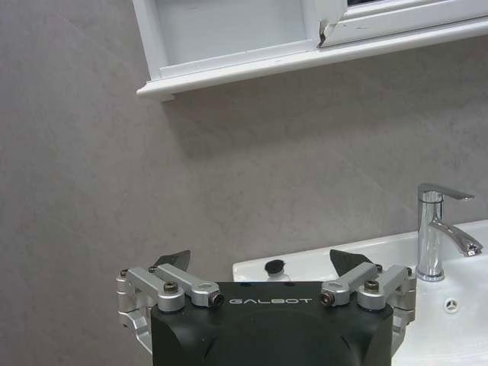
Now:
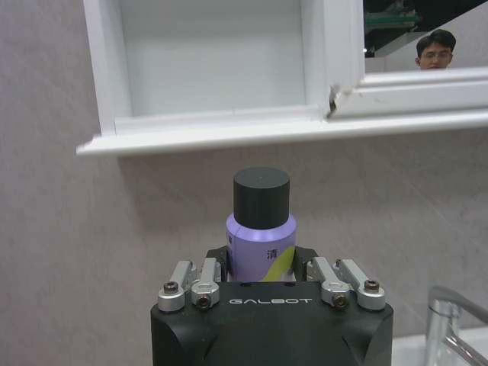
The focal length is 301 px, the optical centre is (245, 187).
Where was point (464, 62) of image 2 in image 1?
out of view
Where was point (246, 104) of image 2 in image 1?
[257, 48]
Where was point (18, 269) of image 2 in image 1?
[99, 196]
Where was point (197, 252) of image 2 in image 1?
[230, 175]
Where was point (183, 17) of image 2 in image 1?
out of view
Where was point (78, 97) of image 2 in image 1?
[127, 59]
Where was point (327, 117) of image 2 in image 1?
[319, 46]
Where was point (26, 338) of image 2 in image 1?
[111, 247]
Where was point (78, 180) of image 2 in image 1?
[134, 124]
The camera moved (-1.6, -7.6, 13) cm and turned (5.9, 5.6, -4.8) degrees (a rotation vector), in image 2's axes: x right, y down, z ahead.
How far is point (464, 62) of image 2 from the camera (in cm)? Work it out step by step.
Match in image 1: out of view, so can't triangulate
Depth by eye ≈ 41.7 cm
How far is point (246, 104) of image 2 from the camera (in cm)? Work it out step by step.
Match in image 1: (257, 48)
Lens distortion: small
Without the rotation = (257, 48) rotated by (-5.9, -5.6, 4.8) degrees = (238, 84)
Disparity in y = 84 − 104 = -20 px
Pixels from centre = 84 − 187 = -103 px
Depth = (focal length × move down − pixels from centre × move ahead) ÷ disparity = (301 × (-7.6) − (-103) × 13) ÷ (-20) = (-2287.6 − (-1339)) ÷ (-20) = -948.6 ÷ (-20) = 47.4 cm
